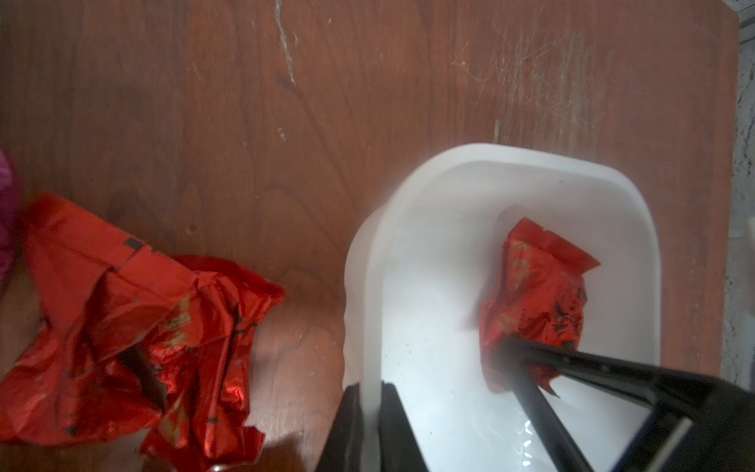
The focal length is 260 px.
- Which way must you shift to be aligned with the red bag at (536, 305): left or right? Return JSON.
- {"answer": "right"}
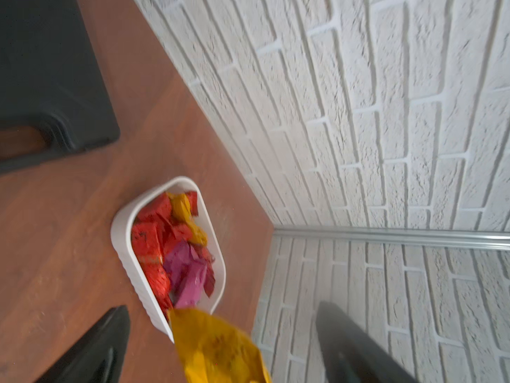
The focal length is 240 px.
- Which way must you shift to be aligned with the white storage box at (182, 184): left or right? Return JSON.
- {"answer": "left"}
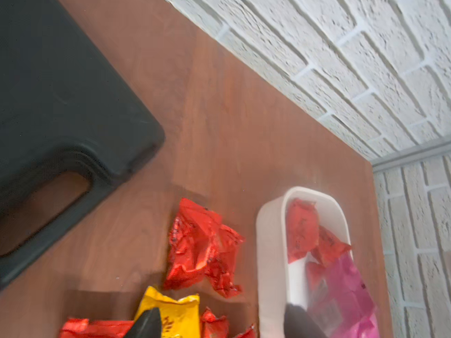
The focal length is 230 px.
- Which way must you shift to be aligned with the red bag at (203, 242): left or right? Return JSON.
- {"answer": "left"}
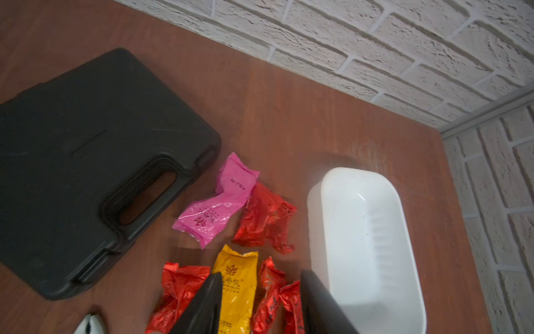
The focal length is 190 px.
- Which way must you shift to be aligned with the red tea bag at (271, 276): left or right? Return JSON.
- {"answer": "right"}
